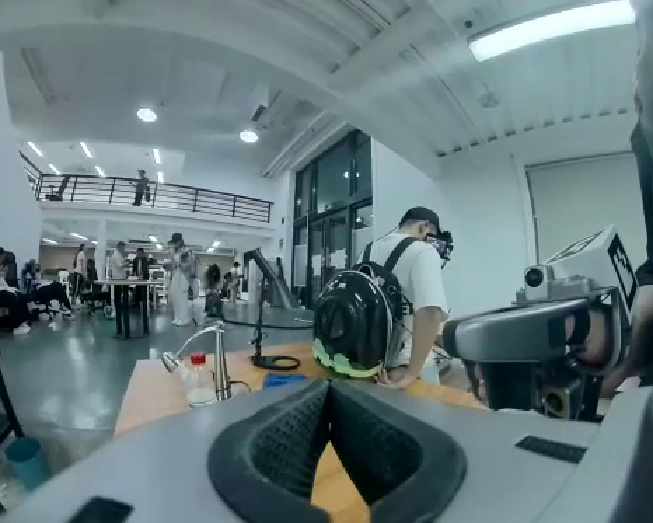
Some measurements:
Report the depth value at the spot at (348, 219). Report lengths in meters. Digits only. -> 4.38
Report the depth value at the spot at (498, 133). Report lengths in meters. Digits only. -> 2.02
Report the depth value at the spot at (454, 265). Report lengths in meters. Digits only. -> 2.55
